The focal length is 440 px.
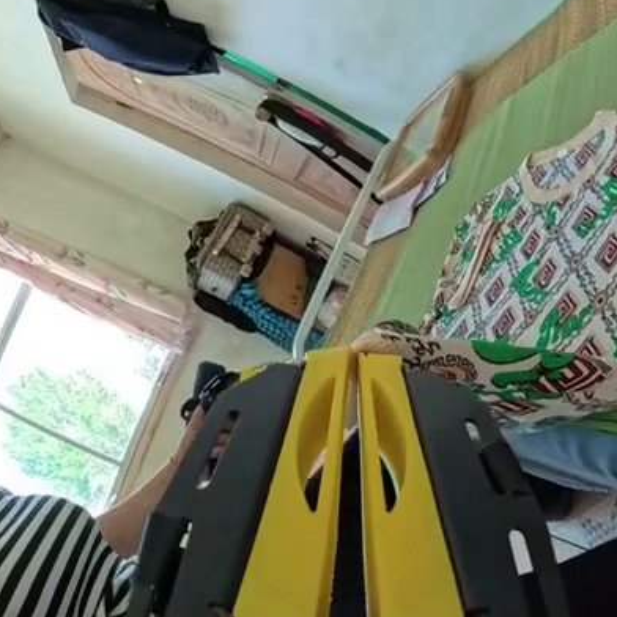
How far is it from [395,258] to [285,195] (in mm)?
1723

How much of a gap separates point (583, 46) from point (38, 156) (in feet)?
14.017

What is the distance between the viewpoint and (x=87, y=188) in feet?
12.013

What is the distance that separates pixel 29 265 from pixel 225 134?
7.107 ft

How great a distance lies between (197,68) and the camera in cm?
188.9

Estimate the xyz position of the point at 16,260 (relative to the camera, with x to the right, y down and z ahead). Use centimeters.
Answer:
(-256.8, -48.6, 341.5)

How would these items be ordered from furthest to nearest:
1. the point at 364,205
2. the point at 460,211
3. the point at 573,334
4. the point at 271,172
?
the point at 271,172 > the point at 364,205 > the point at 460,211 > the point at 573,334

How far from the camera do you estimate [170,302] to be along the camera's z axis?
3.618 metres

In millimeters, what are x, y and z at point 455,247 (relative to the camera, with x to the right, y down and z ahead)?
(341, -146, 988)

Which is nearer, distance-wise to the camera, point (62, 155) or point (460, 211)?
point (460, 211)

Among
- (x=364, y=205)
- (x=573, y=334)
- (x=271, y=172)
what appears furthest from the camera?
(x=271, y=172)

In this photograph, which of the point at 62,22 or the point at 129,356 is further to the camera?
the point at 129,356

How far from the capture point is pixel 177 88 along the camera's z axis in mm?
2353

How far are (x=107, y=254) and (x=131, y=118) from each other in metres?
1.275

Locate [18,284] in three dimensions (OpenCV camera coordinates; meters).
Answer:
(-2.638, -0.288, 3.533)

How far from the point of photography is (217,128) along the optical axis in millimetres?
2621

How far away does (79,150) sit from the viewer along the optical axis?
10.978 feet

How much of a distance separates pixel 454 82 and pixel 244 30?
984mm

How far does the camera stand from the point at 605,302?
47.5 cm

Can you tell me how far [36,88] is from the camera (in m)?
2.714

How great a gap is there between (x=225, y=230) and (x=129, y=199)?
1228 millimetres

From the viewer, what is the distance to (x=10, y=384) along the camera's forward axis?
3406 mm

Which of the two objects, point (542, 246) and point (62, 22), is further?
point (62, 22)
